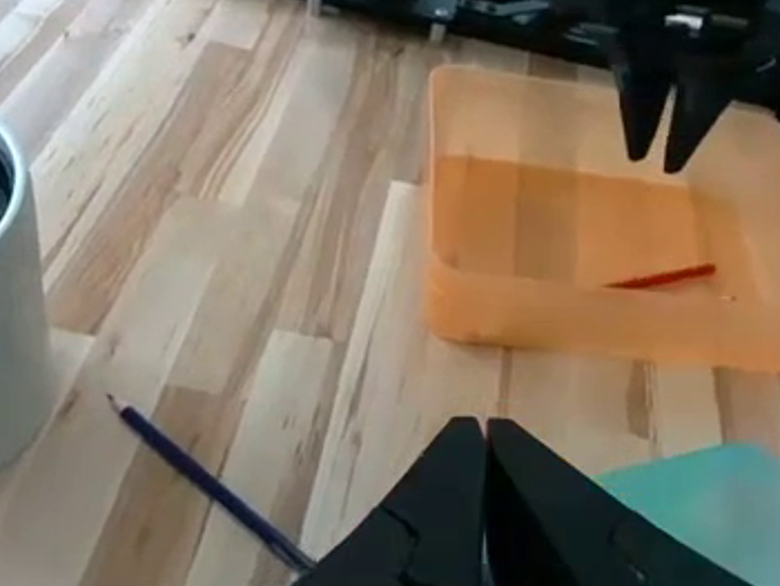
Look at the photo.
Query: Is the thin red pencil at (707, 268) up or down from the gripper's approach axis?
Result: Move down.
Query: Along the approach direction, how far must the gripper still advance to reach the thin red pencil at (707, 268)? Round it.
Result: 39 cm or so.
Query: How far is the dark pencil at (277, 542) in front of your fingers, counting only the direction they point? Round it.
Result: Still 18 cm.
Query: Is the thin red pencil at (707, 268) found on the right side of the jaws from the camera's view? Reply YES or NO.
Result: YES
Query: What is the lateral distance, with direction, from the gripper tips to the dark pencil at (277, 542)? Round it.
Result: 8 cm to the left, roughly.
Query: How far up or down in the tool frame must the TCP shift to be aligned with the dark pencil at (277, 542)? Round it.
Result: The gripper should go 15 cm down.
